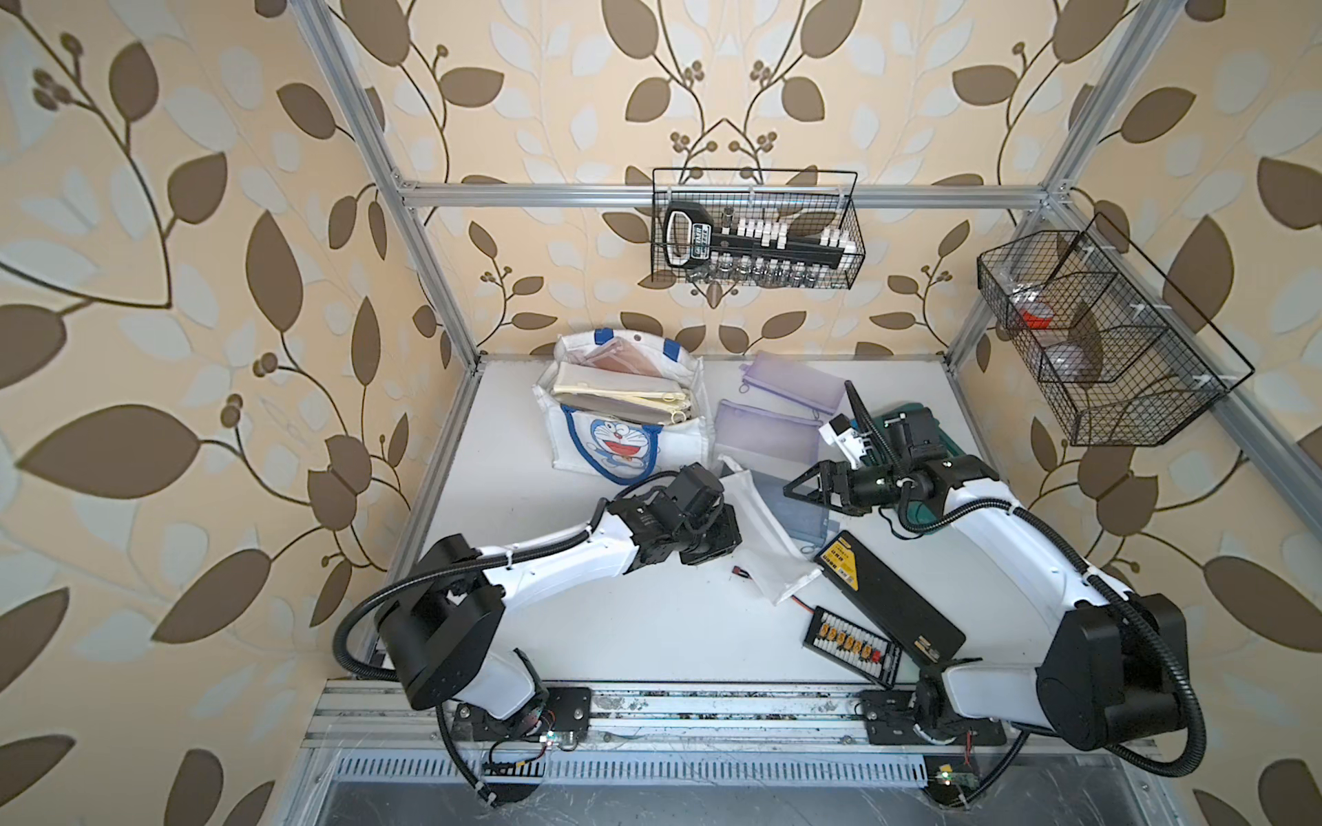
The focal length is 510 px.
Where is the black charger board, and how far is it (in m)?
(874, 656), 0.794 m
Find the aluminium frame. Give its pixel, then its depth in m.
(613, 718), 0.762 m
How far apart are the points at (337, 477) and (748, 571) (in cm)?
67.1
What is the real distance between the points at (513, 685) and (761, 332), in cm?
88.9
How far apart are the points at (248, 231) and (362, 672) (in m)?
0.569
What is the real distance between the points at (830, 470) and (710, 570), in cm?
31.8
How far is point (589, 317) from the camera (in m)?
1.181
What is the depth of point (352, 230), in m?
0.849
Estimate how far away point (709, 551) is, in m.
0.741
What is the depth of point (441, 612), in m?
0.474
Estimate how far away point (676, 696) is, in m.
0.783
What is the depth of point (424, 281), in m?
1.069
